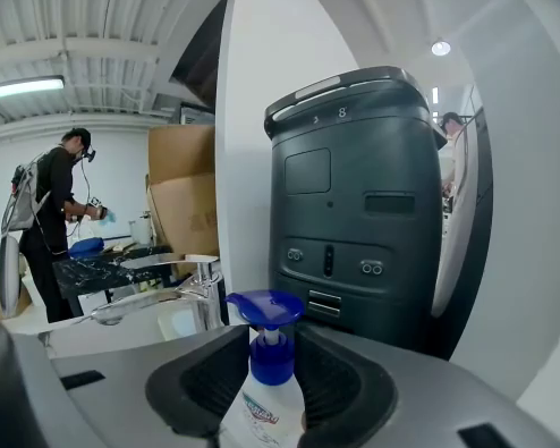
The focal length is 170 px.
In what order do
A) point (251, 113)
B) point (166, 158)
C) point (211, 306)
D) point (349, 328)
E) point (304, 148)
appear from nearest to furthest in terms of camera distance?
point (211, 306) → point (349, 328) → point (304, 148) → point (166, 158) → point (251, 113)

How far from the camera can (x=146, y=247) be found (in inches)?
24.52

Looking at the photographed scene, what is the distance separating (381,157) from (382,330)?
439mm

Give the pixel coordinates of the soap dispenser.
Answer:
(266, 416)

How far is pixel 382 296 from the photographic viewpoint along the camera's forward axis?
376 millimetres

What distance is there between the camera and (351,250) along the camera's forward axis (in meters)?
0.424

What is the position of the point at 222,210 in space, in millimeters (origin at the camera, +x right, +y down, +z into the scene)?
(-241, -60, 705)

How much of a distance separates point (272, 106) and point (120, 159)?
3163 millimetres

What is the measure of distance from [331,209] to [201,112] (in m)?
1.621

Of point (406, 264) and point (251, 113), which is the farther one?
point (251, 113)

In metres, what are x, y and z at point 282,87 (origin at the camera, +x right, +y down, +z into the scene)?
(0.025, -0.802, 0.888)

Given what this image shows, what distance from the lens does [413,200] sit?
0.345 meters

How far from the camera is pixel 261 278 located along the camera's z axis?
2.672 ft

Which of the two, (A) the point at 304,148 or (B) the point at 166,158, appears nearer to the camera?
(A) the point at 304,148

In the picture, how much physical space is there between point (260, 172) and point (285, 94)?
0.549 metres

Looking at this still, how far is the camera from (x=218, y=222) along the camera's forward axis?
2.417 feet

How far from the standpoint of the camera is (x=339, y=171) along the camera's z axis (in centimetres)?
43.5

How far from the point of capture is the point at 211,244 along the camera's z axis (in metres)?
0.849
